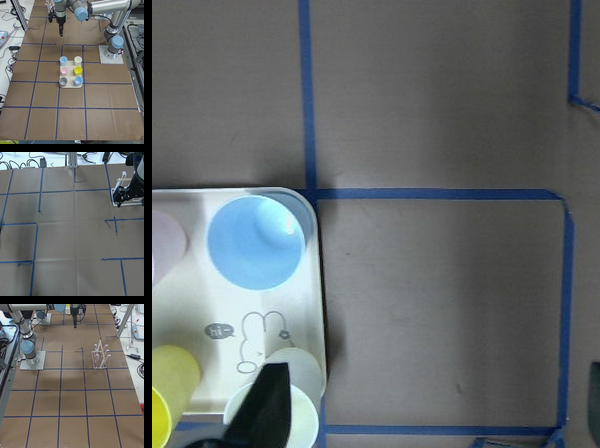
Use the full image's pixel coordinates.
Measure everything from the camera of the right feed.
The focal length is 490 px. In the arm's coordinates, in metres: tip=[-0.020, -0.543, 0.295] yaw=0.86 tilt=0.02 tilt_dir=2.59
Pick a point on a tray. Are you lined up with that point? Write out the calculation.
Tray: pixel (246, 331)
Where the gripper would land: (422, 227)
Offset right in the picture ~ -0.173 m
Offset up in the picture ~ -0.100 m
Picture right, in the arm's axes = (cos(yaw), sin(yaw)) = (cos(0.86), sin(0.86)) = (0.652, 0.758)
Picture up, in the arm's axes = (-sin(yaw), cos(yaw)) = (-0.758, 0.652)
Move = offset right * picture right + offset up * picture up = -0.173 * (0.652, 0.758) + (-0.100) * (-0.758, 0.652) = (-0.037, -0.196) m
New position = tip + move = (-0.020, -0.543) + (-0.037, -0.196) = (-0.057, -0.739) m
Length of the move = sqrt((-0.037)**2 + (-0.196)**2) = 0.199 m
Lined up (within 0.02 m)? 0.199 >= 0.02, so no
